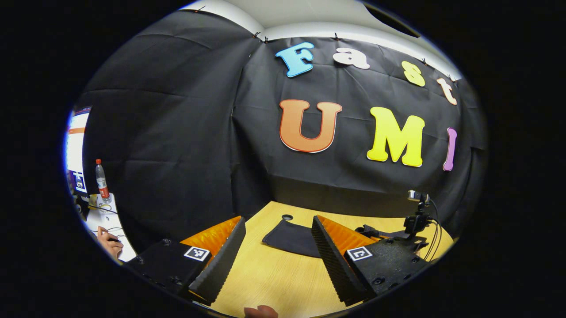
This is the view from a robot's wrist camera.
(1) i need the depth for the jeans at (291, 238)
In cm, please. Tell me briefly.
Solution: Close to 41.0 centimeters.
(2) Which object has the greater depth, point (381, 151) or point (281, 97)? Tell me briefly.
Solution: That would be point (281, 97).
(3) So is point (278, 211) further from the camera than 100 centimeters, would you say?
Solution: No.
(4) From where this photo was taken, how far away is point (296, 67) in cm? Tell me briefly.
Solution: About 65.6 centimeters from the camera.
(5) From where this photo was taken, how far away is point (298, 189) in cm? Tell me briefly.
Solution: Roughly 68.6 centimeters.
